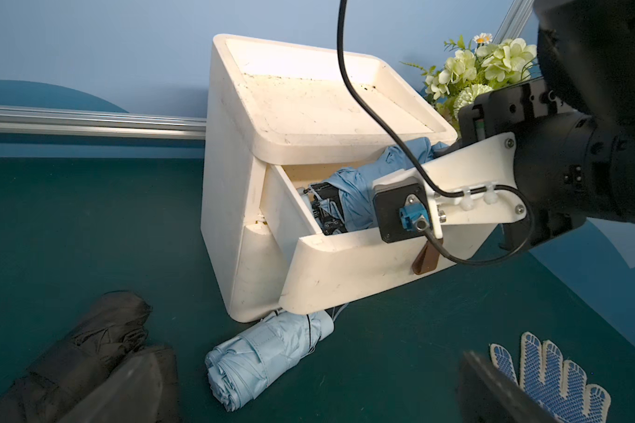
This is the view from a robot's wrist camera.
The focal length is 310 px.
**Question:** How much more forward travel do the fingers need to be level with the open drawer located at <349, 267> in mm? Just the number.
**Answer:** 116

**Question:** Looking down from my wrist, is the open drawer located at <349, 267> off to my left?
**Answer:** no

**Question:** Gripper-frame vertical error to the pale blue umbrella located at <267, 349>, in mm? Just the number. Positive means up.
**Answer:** -201

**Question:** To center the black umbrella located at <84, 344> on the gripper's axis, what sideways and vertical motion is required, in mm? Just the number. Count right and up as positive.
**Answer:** [-201, -162]

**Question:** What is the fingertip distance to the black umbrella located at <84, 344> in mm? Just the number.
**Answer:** 287

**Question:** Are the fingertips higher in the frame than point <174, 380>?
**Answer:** yes

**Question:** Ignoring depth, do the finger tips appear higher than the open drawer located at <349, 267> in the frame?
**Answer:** no

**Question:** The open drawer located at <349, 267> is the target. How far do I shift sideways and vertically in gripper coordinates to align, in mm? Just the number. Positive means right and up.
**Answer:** [30, -72]

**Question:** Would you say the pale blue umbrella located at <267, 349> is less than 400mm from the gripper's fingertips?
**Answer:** yes

